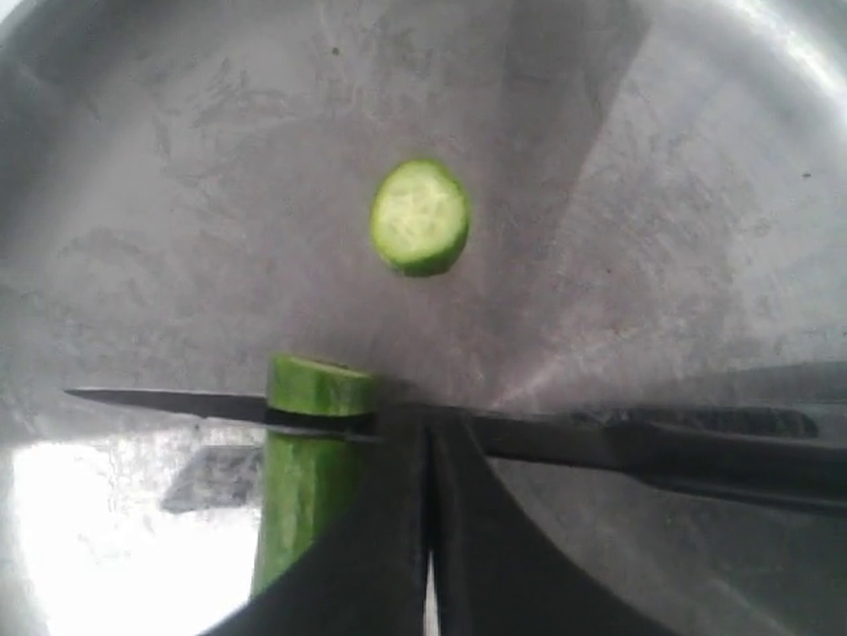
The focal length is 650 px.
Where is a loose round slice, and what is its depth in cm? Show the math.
Pixel: (420, 216)
Opposite edges: (419, 159), (419, 276)
Apparent size = 276 - 159 = 117 px
Actual size ≈ 2.5 cm
Depth = focal length * actual size / apparent size = 650 * 2.5 / 117 = 13.9 cm
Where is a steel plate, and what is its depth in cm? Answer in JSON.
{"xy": [662, 160], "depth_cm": 15.3}
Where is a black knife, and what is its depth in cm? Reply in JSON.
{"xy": [581, 443], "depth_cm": 14.5}
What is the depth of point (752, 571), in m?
0.15
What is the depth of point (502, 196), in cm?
14.8
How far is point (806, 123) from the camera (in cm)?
15.7
